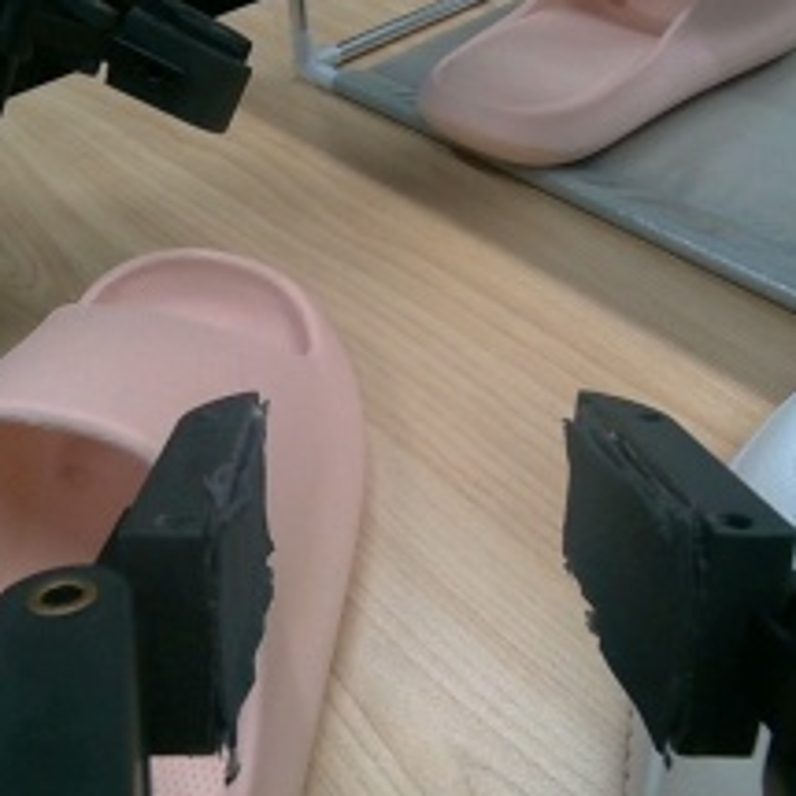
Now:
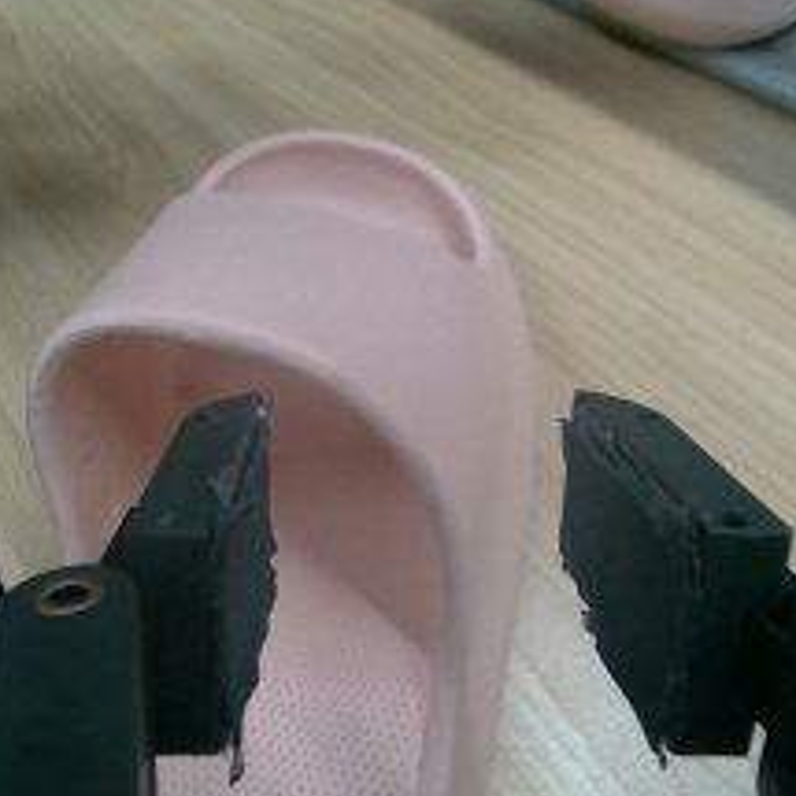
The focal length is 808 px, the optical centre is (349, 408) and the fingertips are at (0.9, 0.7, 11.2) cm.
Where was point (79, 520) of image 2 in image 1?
out of view
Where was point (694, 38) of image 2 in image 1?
[521, 159]
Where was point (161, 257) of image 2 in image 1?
[38, 356]
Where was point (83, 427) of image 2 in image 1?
out of view
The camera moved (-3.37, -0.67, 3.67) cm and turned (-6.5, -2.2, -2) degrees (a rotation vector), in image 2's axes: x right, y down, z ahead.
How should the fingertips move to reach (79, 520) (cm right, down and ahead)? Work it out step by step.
Same point in image 1: out of view, so can't triangulate
Estimated depth ≈ 16.2 cm
Right of the camera = (x − centre x) × depth ÷ focal length = (79 − 349) × 16.2 ÷ 808 = -5.4 cm
Down from the camera = (y − centre y) × depth ÷ focal length = (520 − 408) × 16.2 ÷ 808 = 2.2 cm
Offset = (right, down, depth) − fingertips = (-5.4, 2.2, 16.2) − (0.9, 0.7, 11.2) = (-6.3, 1.5, 5.0) cm
Between the fingers? no
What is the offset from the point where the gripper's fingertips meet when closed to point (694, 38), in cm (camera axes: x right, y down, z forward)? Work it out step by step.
Same point in image 1: (521, 159)
Lens distortion: small
With the camera's turn undone = (521, 159) rotated by (6.5, 2.2, 2) degrees = (573, 59)
Disparity in x = 573 − 694 = -121 px
Pixels from centre = 573 − 349 = 224 px
Depth = (focal length × move right − pixels from centre × move ahead) ÷ disparity = (808 × (-3.37) − 224 × 3.67) ÷ (-121) = (-2722.96 − 822.08) ÷ (-121) = -3545.04 ÷ (-121) = 29.3 cm
Right of the camera ≈ 12.6 cm
Down from the camera ≈ -13.6 cm
Offset = (right, down, depth) − fingertips = (12.6, -13.6, 29.3) − (0.9, 0.7, 11.2) = (11.7, -14.3, 18.1) cm
Between the fingers? no
